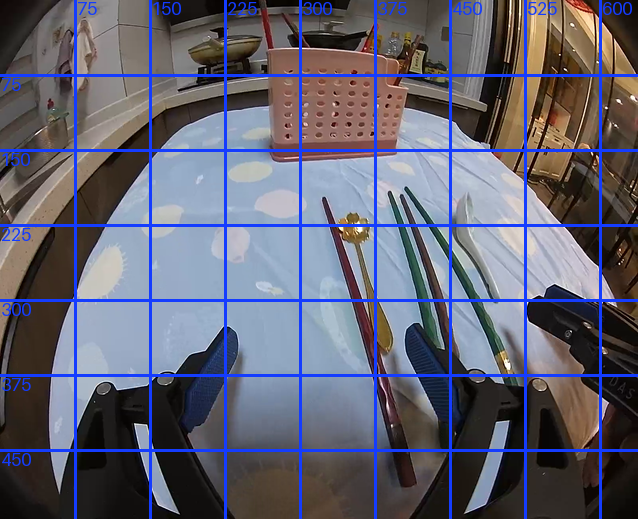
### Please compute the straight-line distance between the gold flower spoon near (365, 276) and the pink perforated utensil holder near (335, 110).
20.7 centimetres

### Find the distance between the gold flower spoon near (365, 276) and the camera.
17.4 centimetres

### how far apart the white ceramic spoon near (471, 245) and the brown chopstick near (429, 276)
6.2 centimetres

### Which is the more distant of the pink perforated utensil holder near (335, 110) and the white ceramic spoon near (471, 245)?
the pink perforated utensil holder

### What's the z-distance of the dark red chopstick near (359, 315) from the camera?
15.0 centimetres

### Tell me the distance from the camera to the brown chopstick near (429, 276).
17.4 centimetres

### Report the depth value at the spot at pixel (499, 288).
17.0 centimetres

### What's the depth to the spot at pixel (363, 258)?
18.5 centimetres

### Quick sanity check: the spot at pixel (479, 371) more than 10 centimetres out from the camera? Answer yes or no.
no

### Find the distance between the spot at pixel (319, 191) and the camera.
24.2 centimetres

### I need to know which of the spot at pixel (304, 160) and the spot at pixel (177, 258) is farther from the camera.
the spot at pixel (304, 160)

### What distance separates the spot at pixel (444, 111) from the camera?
79.7 centimetres

